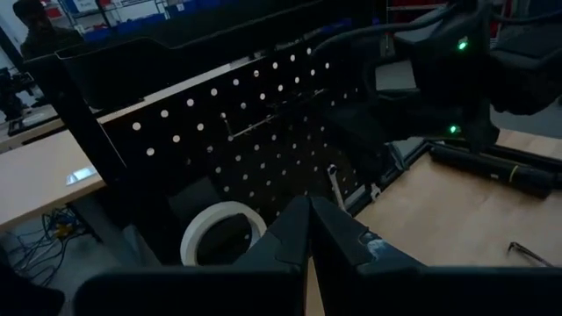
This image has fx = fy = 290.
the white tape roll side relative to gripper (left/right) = Left
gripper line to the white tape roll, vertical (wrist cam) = Down by 10 cm
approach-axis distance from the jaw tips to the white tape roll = 17 cm
